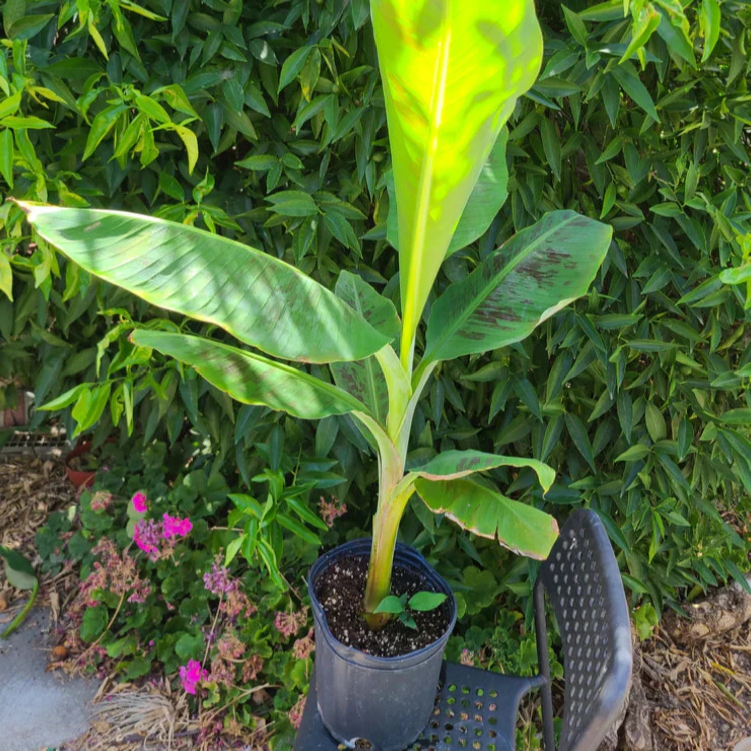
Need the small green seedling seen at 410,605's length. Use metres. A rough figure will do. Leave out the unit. 0.1
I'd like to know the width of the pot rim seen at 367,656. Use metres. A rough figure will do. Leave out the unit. 0.2
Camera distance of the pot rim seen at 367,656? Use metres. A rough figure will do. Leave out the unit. 1.4
